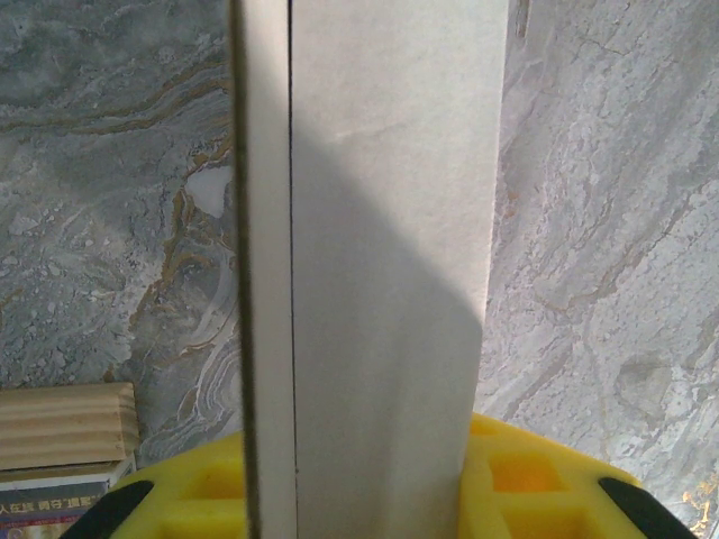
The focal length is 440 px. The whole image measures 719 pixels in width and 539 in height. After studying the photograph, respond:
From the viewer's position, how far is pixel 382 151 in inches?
2.12

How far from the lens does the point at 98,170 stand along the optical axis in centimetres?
17.5

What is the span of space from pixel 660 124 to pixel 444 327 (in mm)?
193

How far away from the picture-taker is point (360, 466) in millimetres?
63

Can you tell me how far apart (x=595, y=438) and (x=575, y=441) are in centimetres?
1.0

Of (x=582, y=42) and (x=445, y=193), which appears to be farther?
(x=582, y=42)

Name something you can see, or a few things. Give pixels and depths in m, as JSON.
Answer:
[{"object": "wooden block", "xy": [67, 421], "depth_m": 0.174}, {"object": "white panel", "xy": [382, 257], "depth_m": 0.057}, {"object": "printed card", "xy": [56, 493], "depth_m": 0.174}]

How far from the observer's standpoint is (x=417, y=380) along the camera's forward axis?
0.201 feet

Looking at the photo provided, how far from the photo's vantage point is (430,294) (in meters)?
0.059

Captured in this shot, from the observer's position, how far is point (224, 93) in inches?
6.89

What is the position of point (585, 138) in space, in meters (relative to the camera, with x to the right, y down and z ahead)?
(0.096, -0.057, 0.191)

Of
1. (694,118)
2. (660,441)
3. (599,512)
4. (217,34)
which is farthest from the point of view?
(660,441)

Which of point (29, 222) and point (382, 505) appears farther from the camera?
point (29, 222)

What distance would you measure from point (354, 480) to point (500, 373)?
0.511 feet

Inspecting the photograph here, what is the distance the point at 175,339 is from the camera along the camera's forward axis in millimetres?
188

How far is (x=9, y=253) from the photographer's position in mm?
177

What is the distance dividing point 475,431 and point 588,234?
0.496 feet

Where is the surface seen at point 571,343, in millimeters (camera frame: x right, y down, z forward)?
(96, 34, 205)
